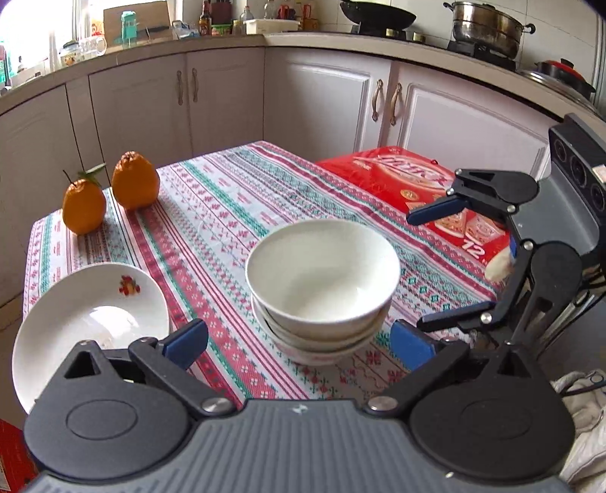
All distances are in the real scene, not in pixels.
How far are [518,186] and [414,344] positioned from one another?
0.171 m

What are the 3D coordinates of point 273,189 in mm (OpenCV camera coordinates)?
(-45, -111, 467)

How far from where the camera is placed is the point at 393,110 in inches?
30.54

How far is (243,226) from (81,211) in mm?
251

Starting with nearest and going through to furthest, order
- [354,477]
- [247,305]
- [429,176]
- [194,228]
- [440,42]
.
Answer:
1. [354,477]
2. [247,305]
3. [194,228]
4. [429,176]
5. [440,42]

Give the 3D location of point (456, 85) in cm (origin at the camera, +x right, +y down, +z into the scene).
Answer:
(43.1, -46.8, 58.8)

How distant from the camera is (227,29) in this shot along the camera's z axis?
42.06 inches

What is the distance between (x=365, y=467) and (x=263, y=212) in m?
0.393

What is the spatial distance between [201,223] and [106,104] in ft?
2.584

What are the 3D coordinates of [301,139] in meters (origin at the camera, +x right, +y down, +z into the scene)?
(0.005, -0.490, 1.133)

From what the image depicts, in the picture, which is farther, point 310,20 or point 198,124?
point 310,20

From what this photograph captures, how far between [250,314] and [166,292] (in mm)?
101

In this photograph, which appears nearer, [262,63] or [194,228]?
[194,228]

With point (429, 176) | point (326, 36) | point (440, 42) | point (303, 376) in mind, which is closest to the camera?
point (303, 376)

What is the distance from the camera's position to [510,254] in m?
0.191

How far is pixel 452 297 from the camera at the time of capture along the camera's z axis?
304mm

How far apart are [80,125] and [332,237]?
994mm

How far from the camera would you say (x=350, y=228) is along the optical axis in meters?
0.236

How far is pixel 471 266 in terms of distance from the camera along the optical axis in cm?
34.6

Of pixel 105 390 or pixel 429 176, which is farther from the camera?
pixel 429 176

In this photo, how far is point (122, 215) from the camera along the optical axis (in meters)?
0.388

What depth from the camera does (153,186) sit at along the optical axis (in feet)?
1.287

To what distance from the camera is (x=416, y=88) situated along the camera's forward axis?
68.6 cm
